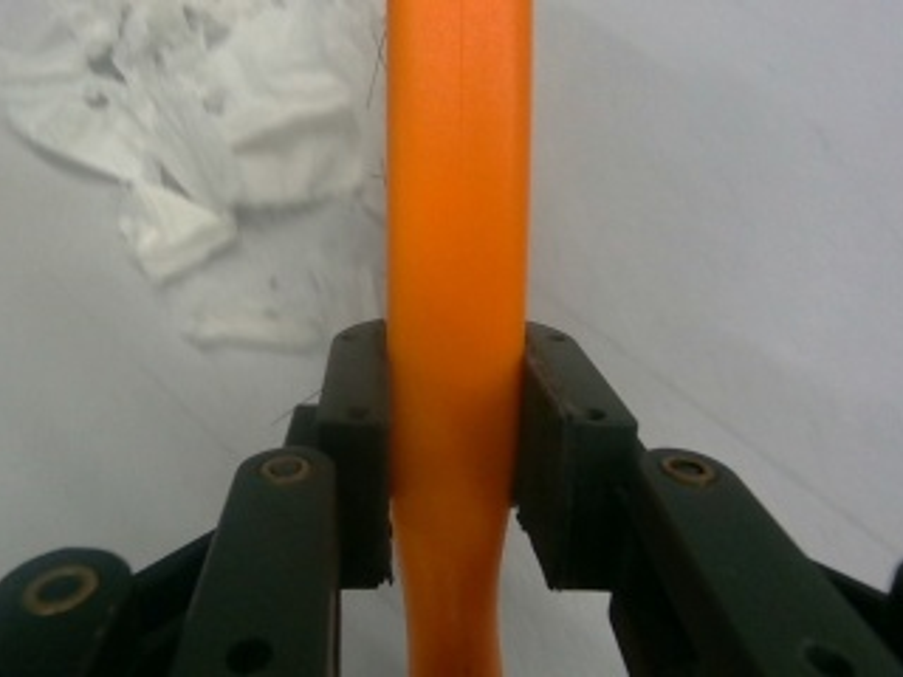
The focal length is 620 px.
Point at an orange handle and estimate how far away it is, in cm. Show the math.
Position in the image: (455, 283)
Edge pixels: (388, 338), (523, 338)
Size in the image = 523 - 388 = 135 px
Real size ≈ 2.0 cm
Depth = focal length * real size / size in the image = 620 * 2.0 / 135 = 9.2 cm
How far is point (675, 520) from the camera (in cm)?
6.2
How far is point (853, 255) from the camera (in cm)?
16.5
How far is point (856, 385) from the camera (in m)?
0.158
